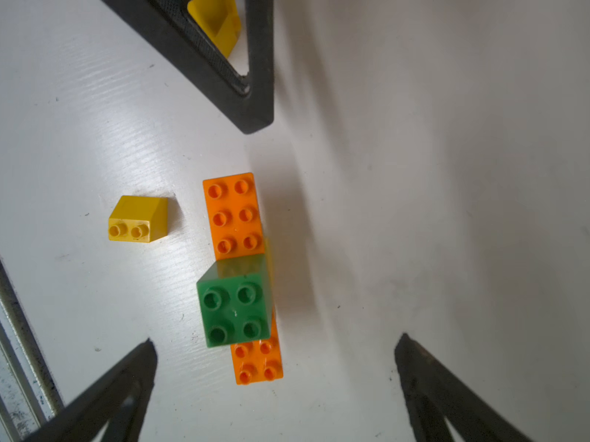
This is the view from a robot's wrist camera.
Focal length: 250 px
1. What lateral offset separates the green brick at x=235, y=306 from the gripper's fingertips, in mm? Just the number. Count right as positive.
-18
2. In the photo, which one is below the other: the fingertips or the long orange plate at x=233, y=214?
the fingertips
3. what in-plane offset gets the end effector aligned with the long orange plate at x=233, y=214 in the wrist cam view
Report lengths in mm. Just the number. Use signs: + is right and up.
(-24, +21)
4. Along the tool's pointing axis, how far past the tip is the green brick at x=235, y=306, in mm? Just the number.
27
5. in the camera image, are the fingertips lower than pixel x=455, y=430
no
